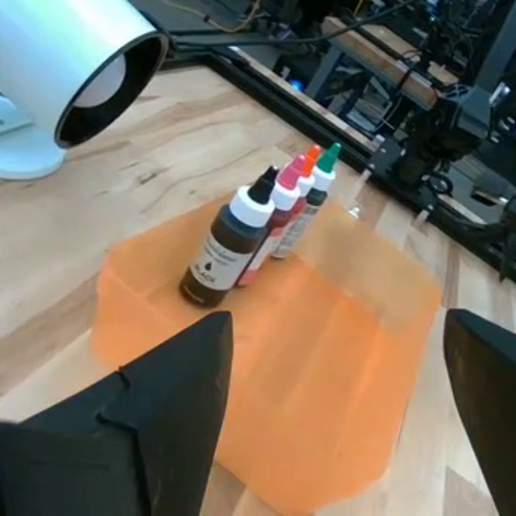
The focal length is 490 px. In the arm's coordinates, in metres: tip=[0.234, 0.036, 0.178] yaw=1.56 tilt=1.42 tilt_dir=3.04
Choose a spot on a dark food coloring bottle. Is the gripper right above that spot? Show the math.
Dark food coloring bottle: at (236, 236)
Where the gripper would land: below the image
Gap right in the image ≈ 0.000 m
Gap up in the image ≈ 0.207 m
Image right, in the arm's axes = (cos(yaw), sin(yaw)) = (cos(1.56), sin(1.56)) = (0.011, 1.000)
Image up, in the arm's axes = (-sin(yaw), cos(yaw)) = (-1.000, 0.011)
Move = gap right × image right + gap up × image up = 0.000 × (0.011, 1.000) + 0.207 × (-1.000, 0.011) = (-0.207, 0.002) m
New position = tip + move = (0.234, 0.036) + (-0.207, 0.002) = (0.027, 0.038) m
Length of the move = √((-0.207)² + 0.002²) = 0.207 m
Lined up (within 0.02 m)? 0.207 ≥ 0.02, so no
